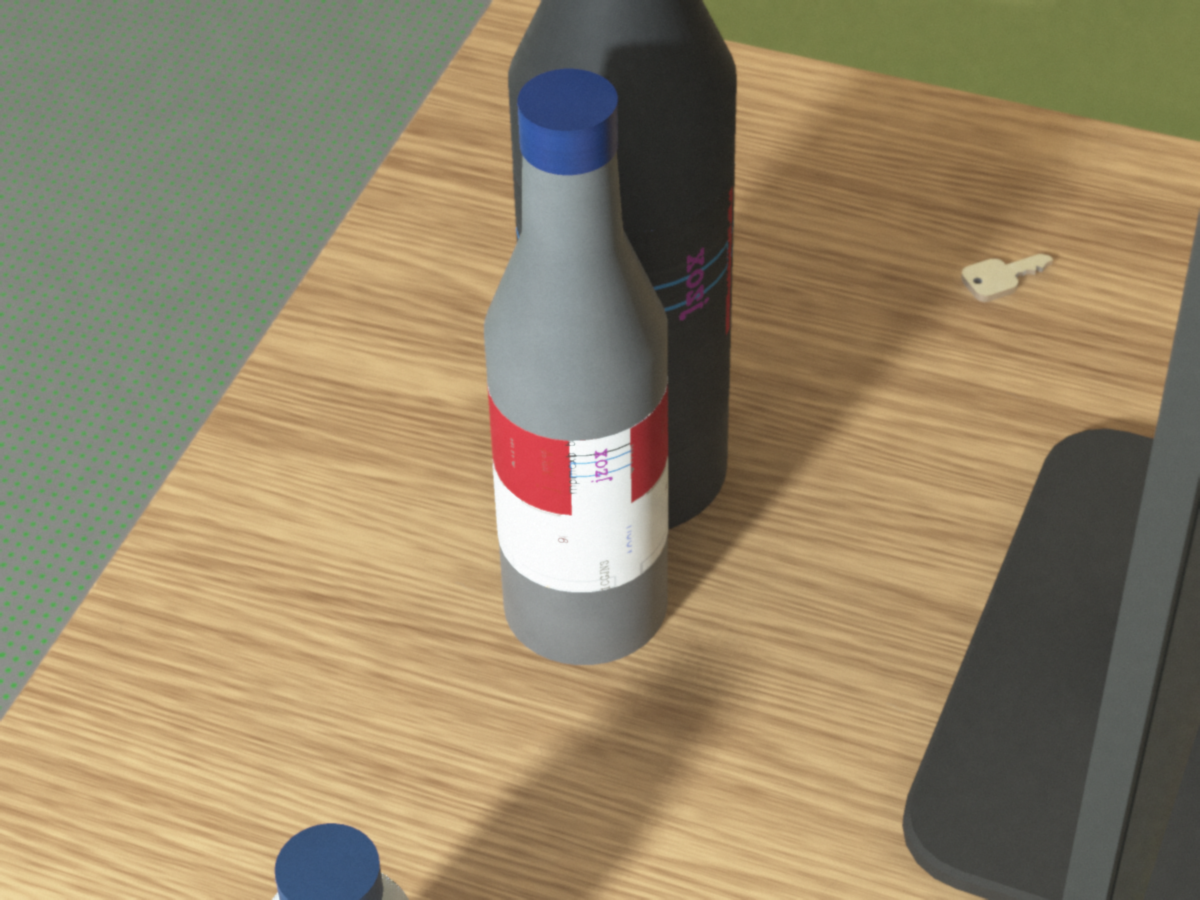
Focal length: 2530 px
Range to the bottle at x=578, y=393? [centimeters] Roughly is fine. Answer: 80
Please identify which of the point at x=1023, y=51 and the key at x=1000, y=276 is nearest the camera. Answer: key at x=1000, y=276
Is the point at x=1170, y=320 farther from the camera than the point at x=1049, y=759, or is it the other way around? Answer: point at x=1170, y=320
